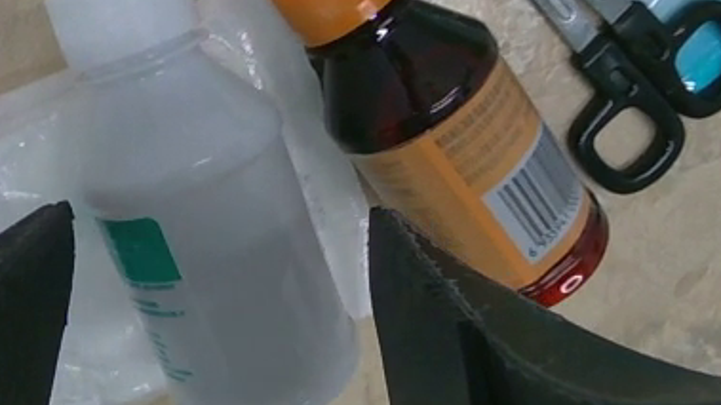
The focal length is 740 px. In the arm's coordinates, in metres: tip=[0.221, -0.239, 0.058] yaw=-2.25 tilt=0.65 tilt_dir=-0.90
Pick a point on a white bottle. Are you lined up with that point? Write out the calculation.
White bottle: pixel (191, 179)
Spot straight below the gripper: (218, 221)
Gap right in the image ≈ -0.005 m
Gap up in the image ≈ 0.010 m
Image right, in the arm's axes = (cos(yaw), sin(yaw)) = (cos(-2.25), sin(-2.25)) = (-0.628, -0.778)
Image up, in the arm's axes = (-sin(yaw), cos(yaw)) = (0.778, -0.628)
Move = gap right × image right + gap up × image up = -0.005 × (-0.628, -0.778) + 0.010 × (0.778, -0.628) = (0.011, -0.002) m
Goal = tip + move = (0.221, -0.239) + (0.011, -0.002) = (0.232, -0.241) m
Distance to move = √(0.011² + (-0.002)²) = 0.011 m
Lined up (within 0.02 m)? 0.011 < 0.02, so yes
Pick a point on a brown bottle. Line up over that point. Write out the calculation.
Brown bottle: pixel (427, 107)
Spot straight below the gripper: (218, 221)
Gap right in the image ≈ 0.046 m
Gap up in the image ≈ 0.021 m
Image right, in the arm's axes = (cos(yaw), sin(yaw)) = (cos(-2.25), sin(-2.25)) = (-0.628, -0.778)
Image up, in the arm's axes = (-sin(yaw), cos(yaw)) = (0.778, -0.628)
Move = gap right × image right + gap up × image up = 0.046 × (-0.628, -0.778) + 0.021 × (0.778, -0.628) = (-0.013, -0.049) m
Goal = tip + move = (0.221, -0.239) + (-0.013, -0.049) = (0.208, -0.288) m
Distance to move = √((-0.013)² + (-0.049)²) = 0.051 m
Already lined up (within 0.02 m)? 0.051 ≥ 0.02, so no
